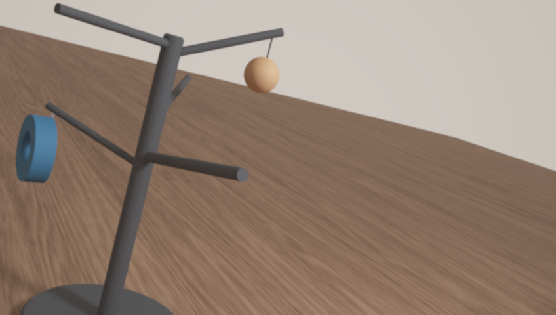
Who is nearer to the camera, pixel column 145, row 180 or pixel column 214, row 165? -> Pixel column 214, row 165
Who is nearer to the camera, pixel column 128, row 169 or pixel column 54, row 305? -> Pixel column 54, row 305
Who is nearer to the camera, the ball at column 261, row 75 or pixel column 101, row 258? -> The ball at column 261, row 75
